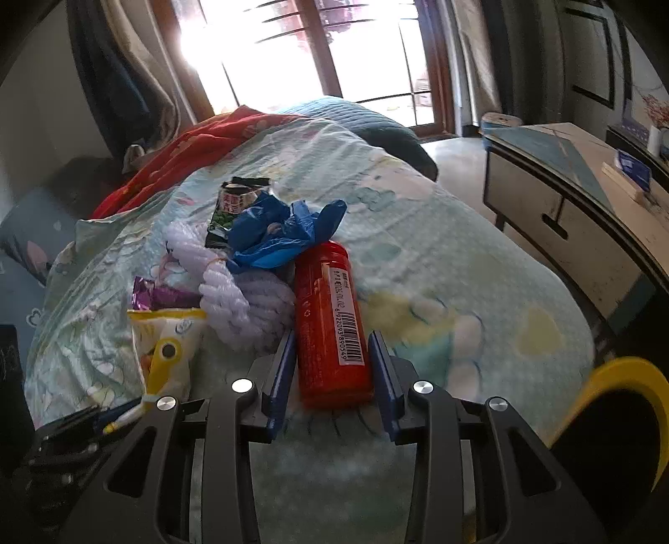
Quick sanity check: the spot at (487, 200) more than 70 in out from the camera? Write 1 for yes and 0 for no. 0
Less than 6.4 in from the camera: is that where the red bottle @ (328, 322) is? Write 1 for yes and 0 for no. 1
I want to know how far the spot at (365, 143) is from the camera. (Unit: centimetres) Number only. 31.3
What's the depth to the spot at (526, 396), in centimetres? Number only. 8.7
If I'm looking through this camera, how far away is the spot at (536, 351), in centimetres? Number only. 9.9
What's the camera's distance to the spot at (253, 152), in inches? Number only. 15.2
